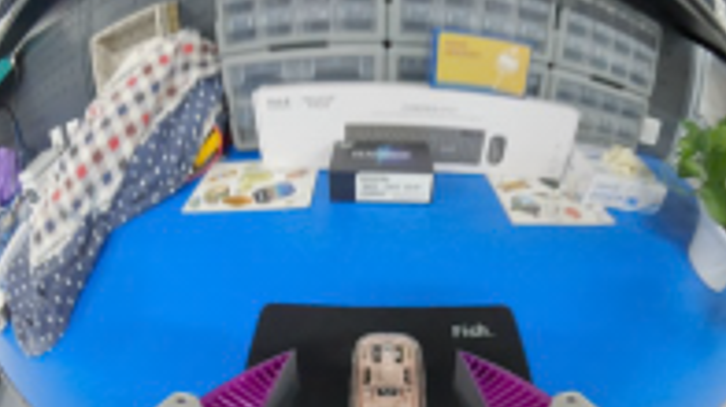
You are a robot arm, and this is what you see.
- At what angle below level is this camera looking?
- 35°
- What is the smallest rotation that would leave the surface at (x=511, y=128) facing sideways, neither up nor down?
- 1°
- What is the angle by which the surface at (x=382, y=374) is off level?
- 5°
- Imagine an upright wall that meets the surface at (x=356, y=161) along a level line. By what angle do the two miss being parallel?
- 85°
